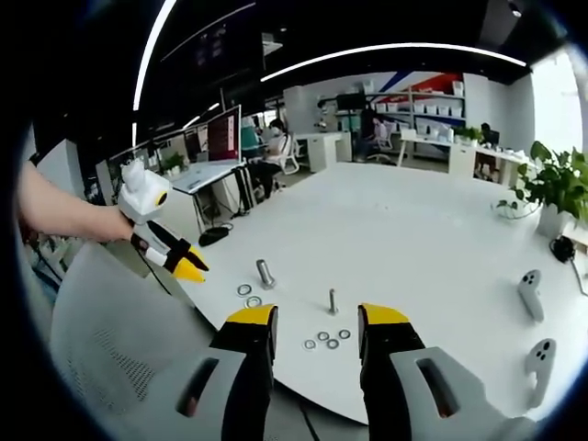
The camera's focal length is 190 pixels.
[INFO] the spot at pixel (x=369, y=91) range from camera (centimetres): 497
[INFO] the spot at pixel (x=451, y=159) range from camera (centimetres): 231
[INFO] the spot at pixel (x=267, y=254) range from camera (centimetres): 49
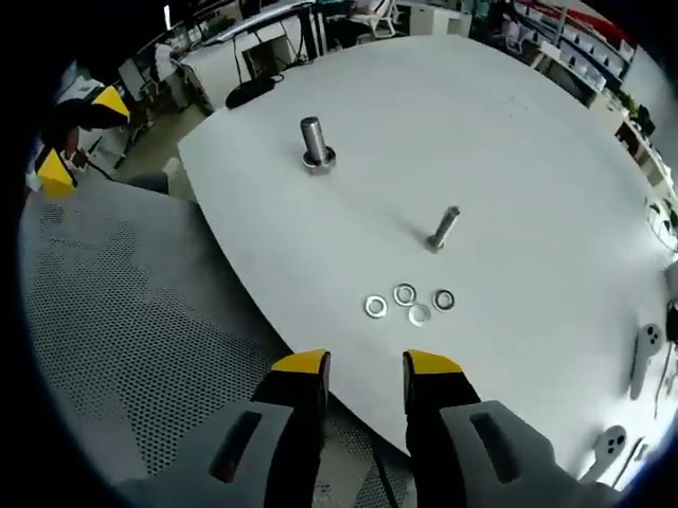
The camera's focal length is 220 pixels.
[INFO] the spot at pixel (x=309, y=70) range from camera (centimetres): 37
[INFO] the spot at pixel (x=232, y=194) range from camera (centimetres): 24
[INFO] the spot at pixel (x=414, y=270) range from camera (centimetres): 19
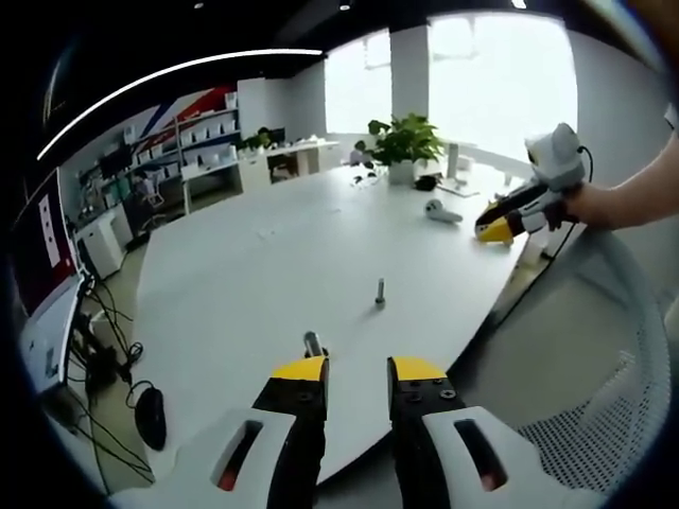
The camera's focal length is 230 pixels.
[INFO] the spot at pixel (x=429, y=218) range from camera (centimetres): 71
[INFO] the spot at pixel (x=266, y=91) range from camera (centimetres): 433
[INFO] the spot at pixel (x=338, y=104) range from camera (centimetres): 369
